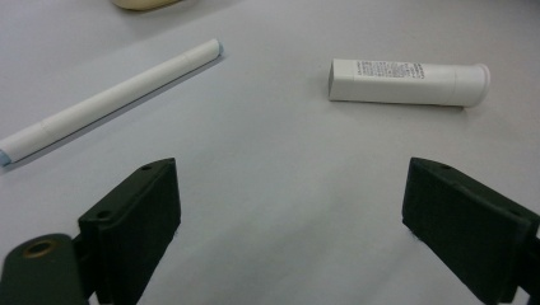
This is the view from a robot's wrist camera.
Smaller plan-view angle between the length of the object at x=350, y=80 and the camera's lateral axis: 7°
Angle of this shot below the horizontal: 55°
